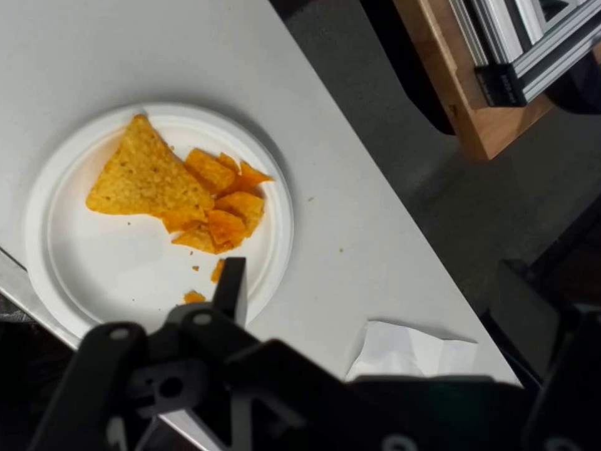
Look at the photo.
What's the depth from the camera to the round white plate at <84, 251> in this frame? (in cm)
approx. 25.7 cm
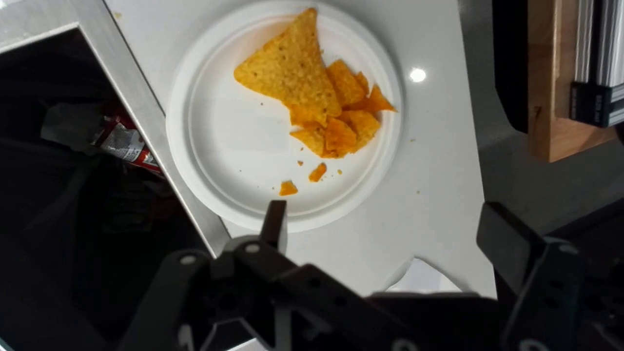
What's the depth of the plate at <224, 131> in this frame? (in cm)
approx. 23.0 cm
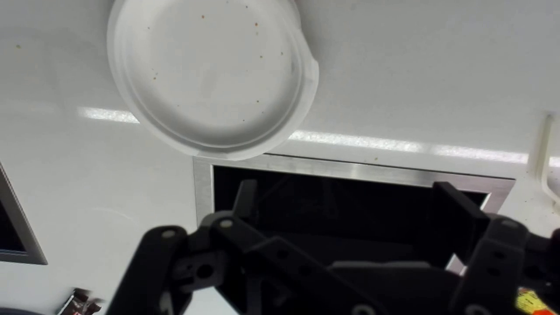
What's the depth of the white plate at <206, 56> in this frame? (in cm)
approx. 23.9 cm
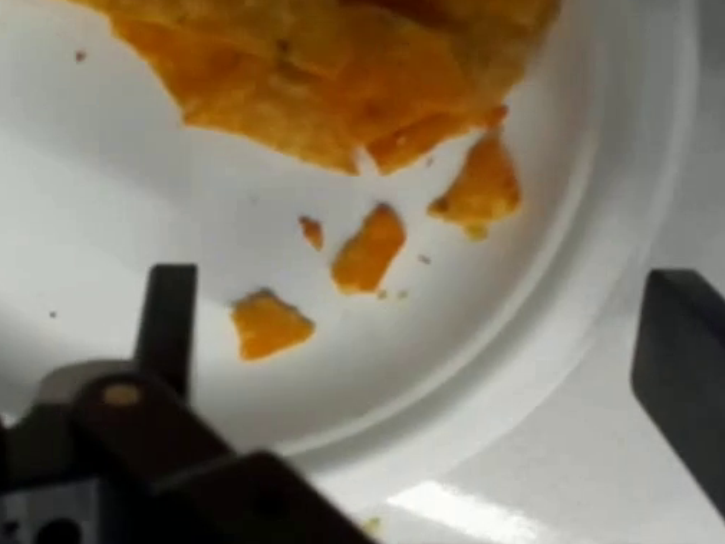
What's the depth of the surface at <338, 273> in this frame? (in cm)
approx. 17.7 cm
